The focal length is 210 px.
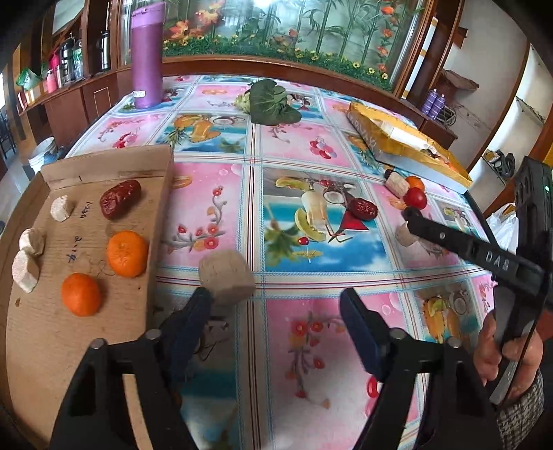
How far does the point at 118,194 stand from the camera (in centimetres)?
14.1

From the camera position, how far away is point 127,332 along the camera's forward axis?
10.5 centimetres

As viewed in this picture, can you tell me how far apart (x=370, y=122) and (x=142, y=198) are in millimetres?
349

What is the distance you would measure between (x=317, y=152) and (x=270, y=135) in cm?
7.1

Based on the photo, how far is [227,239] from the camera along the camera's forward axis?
0.169m

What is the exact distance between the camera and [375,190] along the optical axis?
0.818 ft

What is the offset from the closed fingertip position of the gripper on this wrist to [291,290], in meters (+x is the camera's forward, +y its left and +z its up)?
(0.023, -0.012, -0.008)

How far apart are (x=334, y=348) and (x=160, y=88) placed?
47.4 cm

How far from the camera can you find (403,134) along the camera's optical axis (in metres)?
0.413

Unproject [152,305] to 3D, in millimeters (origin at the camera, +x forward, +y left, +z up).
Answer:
(119, 82, -48)

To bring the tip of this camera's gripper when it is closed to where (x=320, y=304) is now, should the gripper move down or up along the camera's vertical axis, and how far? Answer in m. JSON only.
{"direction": "down", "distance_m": 0.019}

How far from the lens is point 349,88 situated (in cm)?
100.0

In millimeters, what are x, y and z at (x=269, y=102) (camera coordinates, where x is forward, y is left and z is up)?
(286, 10, 202)

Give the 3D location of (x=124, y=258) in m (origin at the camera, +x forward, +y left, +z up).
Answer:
(0.114, 0.100, -0.017)

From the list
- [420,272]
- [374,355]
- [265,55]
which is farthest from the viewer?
[265,55]

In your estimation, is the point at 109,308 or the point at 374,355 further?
the point at 109,308

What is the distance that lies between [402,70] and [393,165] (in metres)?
1.264

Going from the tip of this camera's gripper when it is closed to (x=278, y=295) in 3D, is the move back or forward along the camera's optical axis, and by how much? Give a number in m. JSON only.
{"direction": "forward", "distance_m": 0.019}

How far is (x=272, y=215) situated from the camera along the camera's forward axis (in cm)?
19.3

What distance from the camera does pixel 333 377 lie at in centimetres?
11.8

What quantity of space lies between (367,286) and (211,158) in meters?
0.210

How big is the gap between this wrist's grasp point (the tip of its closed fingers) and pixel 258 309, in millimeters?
24

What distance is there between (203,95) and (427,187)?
1.524 ft

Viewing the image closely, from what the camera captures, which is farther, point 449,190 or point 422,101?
point 422,101

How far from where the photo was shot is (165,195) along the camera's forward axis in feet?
0.528

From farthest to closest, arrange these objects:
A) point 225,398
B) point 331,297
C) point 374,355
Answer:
point 331,297
point 225,398
point 374,355

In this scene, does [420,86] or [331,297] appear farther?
[420,86]
